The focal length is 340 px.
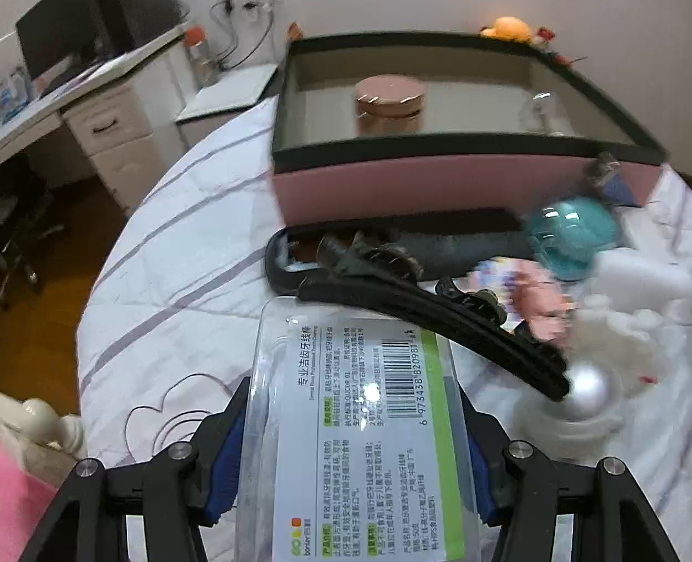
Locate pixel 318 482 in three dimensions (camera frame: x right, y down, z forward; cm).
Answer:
(-0.7, 4.8, 7.1)

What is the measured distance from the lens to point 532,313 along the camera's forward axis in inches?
5.30

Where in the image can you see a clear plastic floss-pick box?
(360, 462)

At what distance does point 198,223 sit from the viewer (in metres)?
0.211

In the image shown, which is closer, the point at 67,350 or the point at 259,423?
the point at 259,423

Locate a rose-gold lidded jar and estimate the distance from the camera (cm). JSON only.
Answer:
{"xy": [389, 104], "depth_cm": 18.3}

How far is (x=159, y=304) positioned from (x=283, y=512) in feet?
0.488

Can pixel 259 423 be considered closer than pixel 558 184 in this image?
Yes

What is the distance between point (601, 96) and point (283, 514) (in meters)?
0.364

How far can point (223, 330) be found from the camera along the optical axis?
16.3 centimetres

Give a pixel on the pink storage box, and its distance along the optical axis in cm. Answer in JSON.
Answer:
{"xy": [443, 184], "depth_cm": 17.5}

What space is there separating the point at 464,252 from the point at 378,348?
97 millimetres

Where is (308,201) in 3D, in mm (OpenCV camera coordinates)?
(-20, -42, 178)

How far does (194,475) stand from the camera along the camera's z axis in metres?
0.067

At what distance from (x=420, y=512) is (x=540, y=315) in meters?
0.104

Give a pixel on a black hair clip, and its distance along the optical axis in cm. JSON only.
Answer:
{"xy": [438, 319], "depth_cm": 9.3}

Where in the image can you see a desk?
(52, 98)

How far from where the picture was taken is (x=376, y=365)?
9.3 centimetres

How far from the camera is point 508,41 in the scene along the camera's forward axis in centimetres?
28.9

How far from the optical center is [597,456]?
108mm

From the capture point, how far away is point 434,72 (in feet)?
1.057

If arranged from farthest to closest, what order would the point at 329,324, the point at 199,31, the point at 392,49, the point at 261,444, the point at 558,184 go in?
the point at 199,31, the point at 392,49, the point at 558,184, the point at 329,324, the point at 261,444
